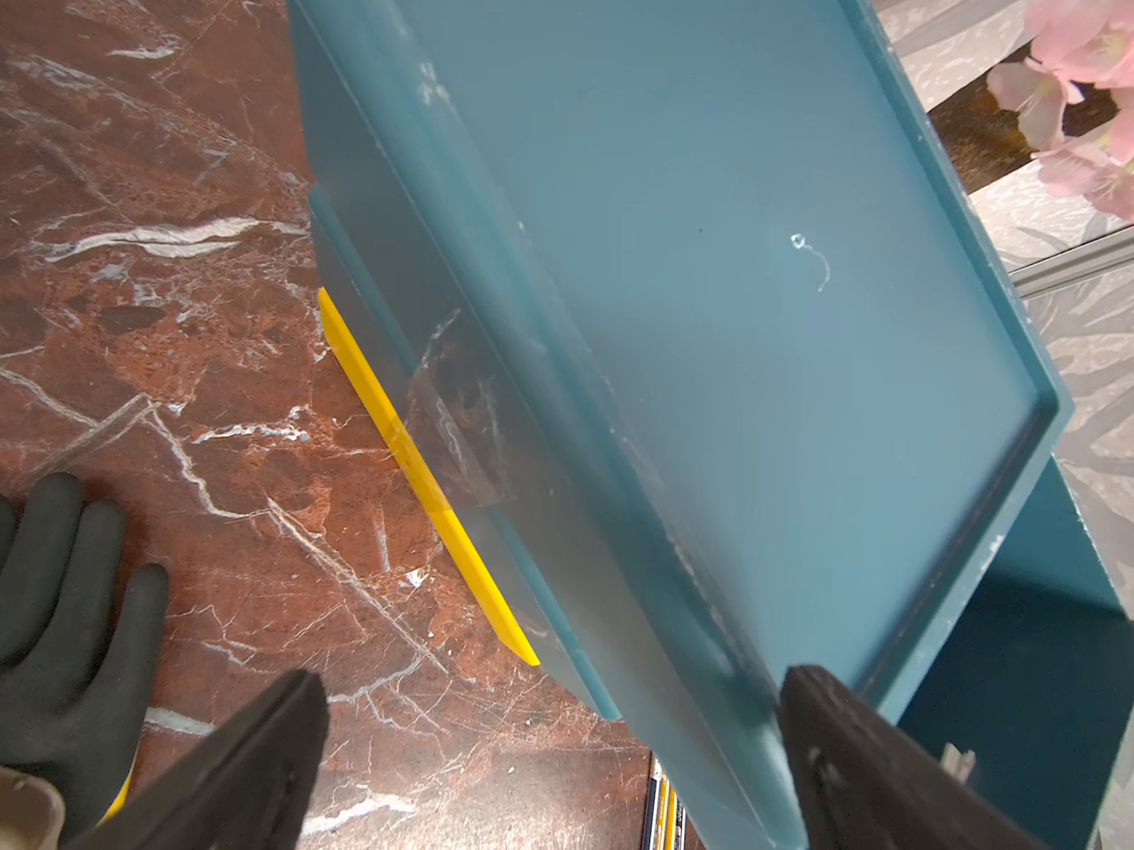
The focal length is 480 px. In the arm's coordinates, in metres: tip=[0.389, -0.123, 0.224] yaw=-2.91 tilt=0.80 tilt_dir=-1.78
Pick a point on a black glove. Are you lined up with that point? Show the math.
Black glove: at (3, 680)
Where the gripper would land if lowered vertically: (407, 596)
Gap right in the picture ≈ -0.162 m
Gap up in the picture ≈ -0.022 m
Picture right, in the arm's axes = (cos(yaw), sin(yaw)) = (cos(-2.91), sin(-2.91)) = (-0.973, -0.230)
Picture up, in the arm's axes = (-sin(yaw), cos(yaw)) = (0.230, -0.973)
Move = gap right × picture right + gap up × picture up = -0.162 × (-0.973, -0.230) + (-0.022) × (0.230, -0.973) = (0.153, 0.059) m
New position = tip + move = (0.389, -0.123) + (0.153, 0.059) = (0.542, -0.064) m
Distance to move = √(0.153² + 0.059²) = 0.164 m
Lined up (within 0.02 m)? 0.164 ≥ 0.02, so no
